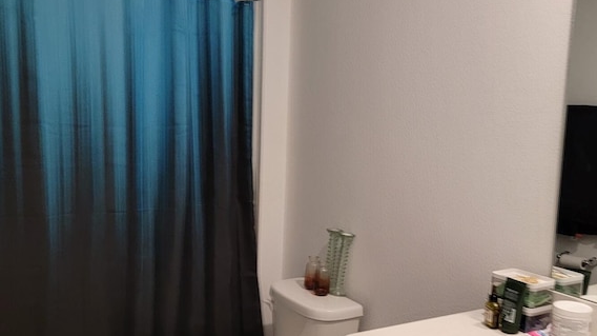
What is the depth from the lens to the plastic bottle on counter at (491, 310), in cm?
157.8
